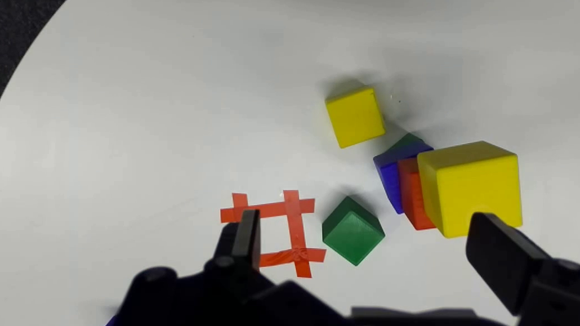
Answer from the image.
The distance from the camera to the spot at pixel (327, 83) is 0.430 m.
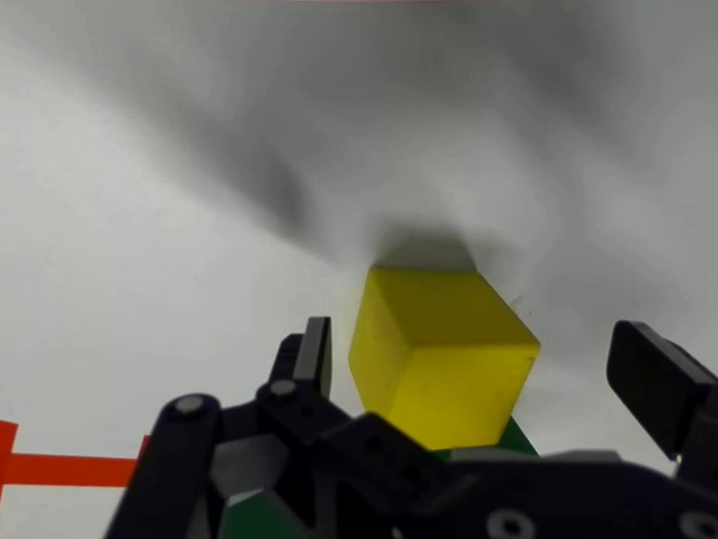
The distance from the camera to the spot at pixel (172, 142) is 0.159 m.
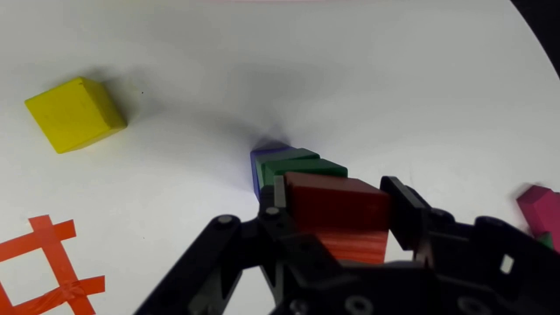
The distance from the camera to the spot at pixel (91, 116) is 0.255 m.
